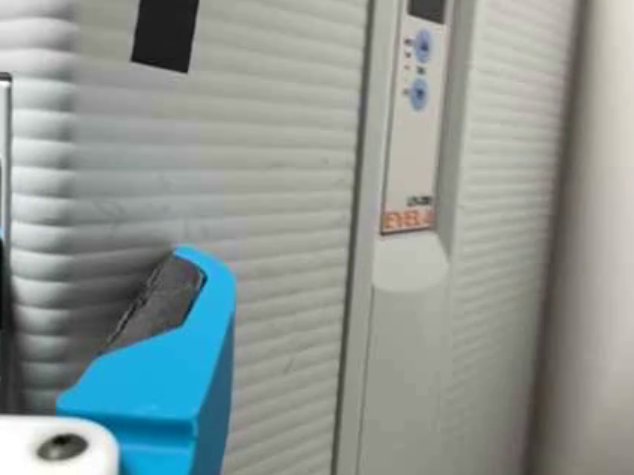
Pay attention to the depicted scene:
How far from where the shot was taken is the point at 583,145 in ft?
1.249

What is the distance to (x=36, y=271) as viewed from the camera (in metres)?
0.114

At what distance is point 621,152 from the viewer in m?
0.374

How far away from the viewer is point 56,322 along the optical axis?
4.56 inches

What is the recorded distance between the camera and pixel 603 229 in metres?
0.381

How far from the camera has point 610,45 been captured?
1.216 ft
